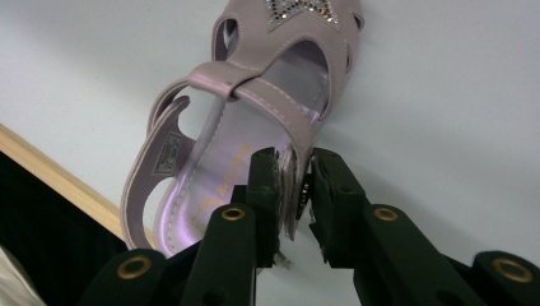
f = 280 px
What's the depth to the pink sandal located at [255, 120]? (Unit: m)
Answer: 0.138 m
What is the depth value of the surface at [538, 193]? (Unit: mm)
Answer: 129 mm
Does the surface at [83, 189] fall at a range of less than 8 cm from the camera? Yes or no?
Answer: No
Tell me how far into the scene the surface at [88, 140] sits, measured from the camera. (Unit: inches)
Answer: 6.6 in
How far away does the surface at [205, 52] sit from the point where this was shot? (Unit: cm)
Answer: 16.9 cm
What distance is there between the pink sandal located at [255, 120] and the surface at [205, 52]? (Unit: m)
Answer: 0.063 m
